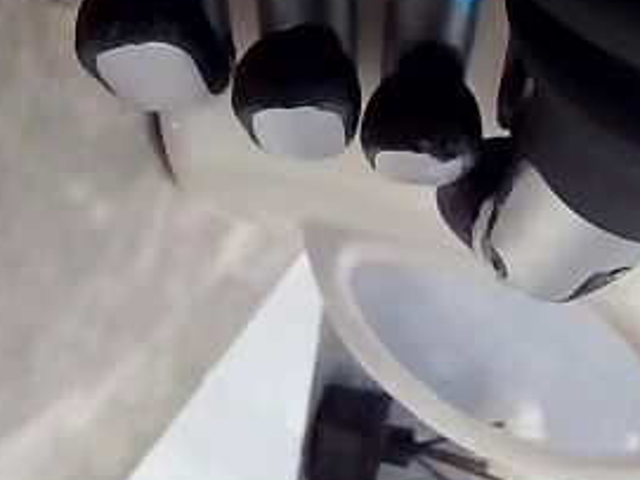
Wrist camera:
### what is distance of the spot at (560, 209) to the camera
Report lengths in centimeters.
9.1 centimeters.

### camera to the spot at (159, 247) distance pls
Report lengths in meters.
0.184 meters.

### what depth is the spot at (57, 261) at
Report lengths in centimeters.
15.0 centimeters.

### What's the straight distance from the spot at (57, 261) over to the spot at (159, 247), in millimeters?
36 millimeters.

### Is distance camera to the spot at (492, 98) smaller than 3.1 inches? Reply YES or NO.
NO.

